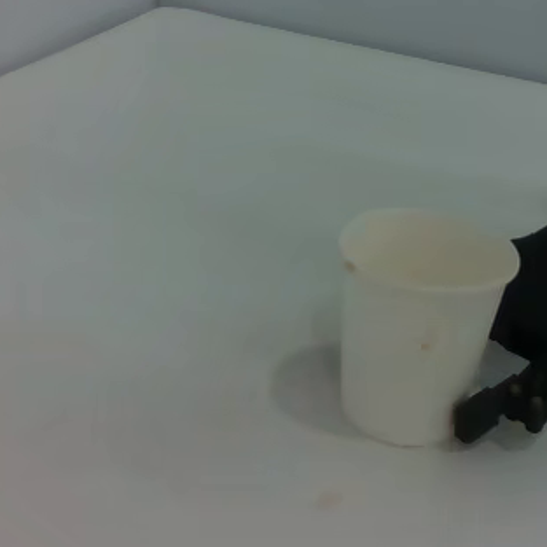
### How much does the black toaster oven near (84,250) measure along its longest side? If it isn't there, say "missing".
missing

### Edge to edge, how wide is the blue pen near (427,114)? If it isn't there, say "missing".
missing

